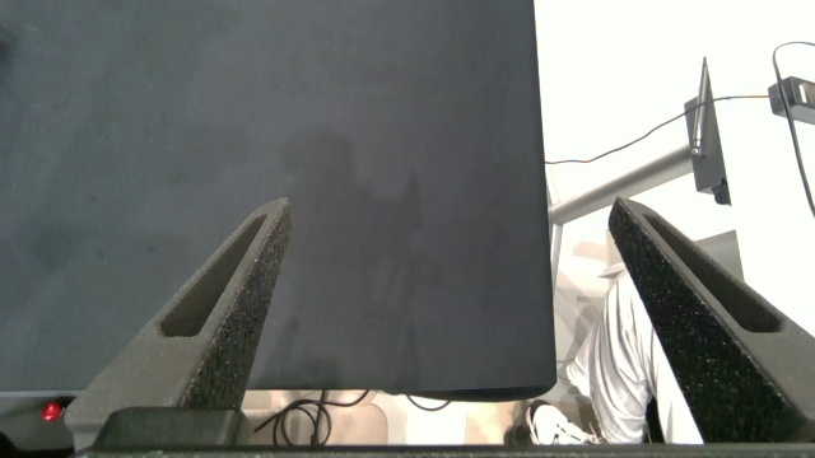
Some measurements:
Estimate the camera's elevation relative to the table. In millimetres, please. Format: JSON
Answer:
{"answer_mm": 366}
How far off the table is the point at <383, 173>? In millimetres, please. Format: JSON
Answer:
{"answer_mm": 0}
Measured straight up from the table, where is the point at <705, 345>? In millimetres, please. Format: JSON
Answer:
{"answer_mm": 299}
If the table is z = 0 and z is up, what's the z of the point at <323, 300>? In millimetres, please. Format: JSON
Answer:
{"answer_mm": 0}
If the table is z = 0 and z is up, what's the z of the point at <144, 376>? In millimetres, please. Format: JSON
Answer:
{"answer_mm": 285}
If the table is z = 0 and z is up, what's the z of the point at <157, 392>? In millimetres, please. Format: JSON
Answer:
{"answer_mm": 288}
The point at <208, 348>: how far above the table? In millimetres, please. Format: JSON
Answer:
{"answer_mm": 282}
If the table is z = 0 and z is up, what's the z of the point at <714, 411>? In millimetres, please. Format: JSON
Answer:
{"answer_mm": 299}
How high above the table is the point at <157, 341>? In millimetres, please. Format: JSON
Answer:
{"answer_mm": 279}
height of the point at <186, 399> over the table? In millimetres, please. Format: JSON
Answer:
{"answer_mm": 288}
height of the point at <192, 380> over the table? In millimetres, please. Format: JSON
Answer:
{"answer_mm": 287}
